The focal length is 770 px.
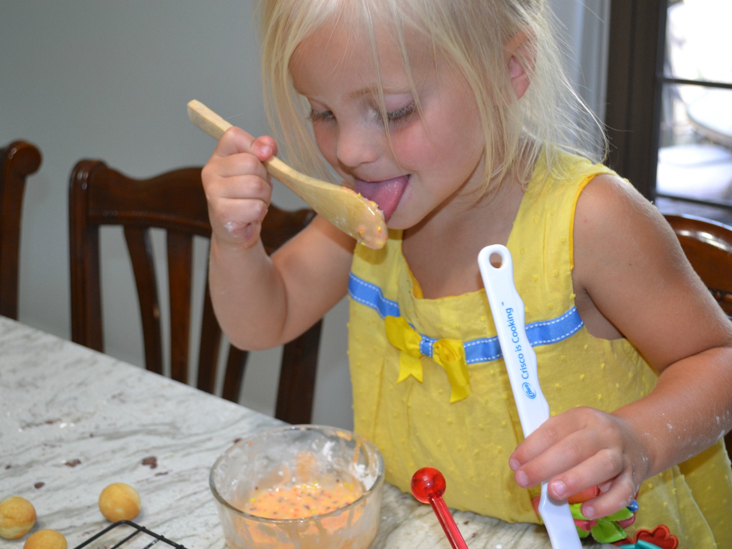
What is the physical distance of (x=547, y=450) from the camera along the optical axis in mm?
540

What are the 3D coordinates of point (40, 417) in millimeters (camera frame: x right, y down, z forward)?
(-363, 160, 862)

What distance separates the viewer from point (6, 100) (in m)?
2.57

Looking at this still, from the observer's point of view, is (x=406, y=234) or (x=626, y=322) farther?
(x=406, y=234)

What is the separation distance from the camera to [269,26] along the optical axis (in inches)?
29.3

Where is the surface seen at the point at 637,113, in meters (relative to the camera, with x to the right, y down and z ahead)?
(0.50, -0.30, 1.41)

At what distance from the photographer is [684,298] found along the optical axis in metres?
0.73

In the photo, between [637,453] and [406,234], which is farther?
[406,234]

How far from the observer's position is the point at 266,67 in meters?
0.79

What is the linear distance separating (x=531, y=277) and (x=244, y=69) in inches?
47.9

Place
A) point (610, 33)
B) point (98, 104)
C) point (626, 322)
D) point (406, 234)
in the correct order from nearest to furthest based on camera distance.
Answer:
point (626, 322) → point (406, 234) → point (610, 33) → point (98, 104)

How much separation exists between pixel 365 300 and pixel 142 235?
460 mm

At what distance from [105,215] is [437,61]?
2.45 feet

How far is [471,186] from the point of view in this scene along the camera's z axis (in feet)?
2.70

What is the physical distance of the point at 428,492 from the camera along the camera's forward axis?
594 mm

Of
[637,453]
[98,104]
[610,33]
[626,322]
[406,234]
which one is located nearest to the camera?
[637,453]

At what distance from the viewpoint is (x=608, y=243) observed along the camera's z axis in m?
0.74

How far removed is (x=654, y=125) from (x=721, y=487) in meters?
0.76

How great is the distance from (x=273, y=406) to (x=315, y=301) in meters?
1.19

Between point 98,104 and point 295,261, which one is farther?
point 98,104

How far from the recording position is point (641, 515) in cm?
82

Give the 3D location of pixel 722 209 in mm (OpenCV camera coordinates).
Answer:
(684, -125, 1466)

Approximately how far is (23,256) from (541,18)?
2.36m
